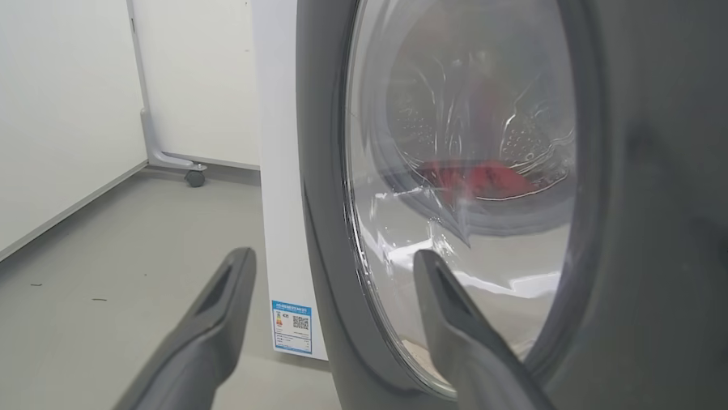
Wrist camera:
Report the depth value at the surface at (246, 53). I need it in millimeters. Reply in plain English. Looking through the camera, the surface at (246, 53) is about 1090 millimeters away.
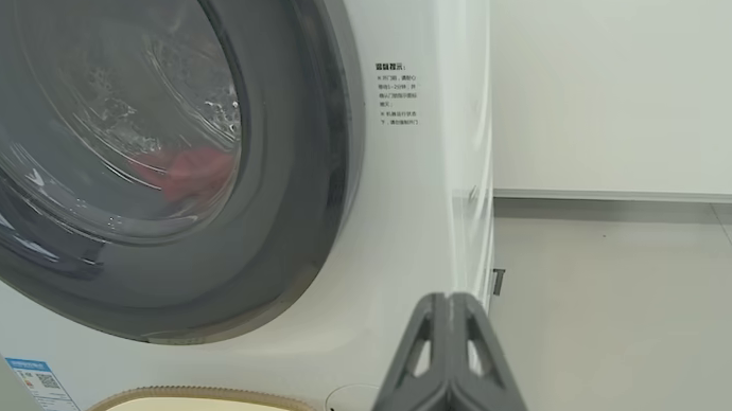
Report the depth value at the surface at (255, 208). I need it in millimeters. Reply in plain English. Looking through the camera, the surface at (255, 208) is about 408 millimeters away.
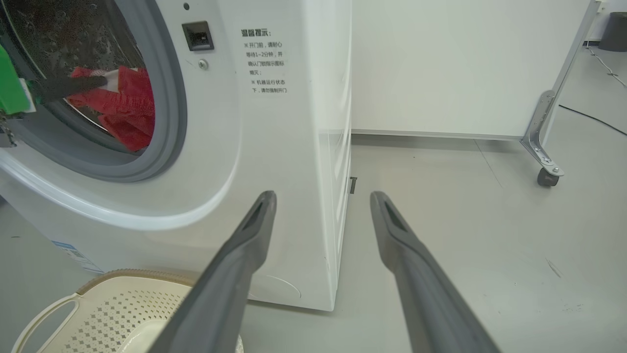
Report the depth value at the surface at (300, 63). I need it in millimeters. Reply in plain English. Looking through the camera, the surface at (300, 63) is about 168 millimeters away.
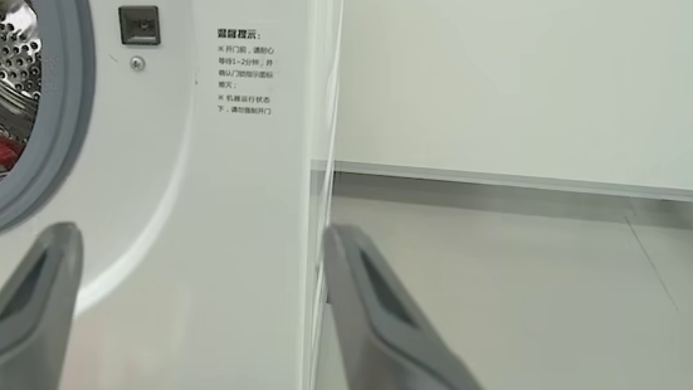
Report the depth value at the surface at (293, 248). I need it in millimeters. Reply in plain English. Looking through the camera, the surface at (293, 248) is about 353 millimeters away.
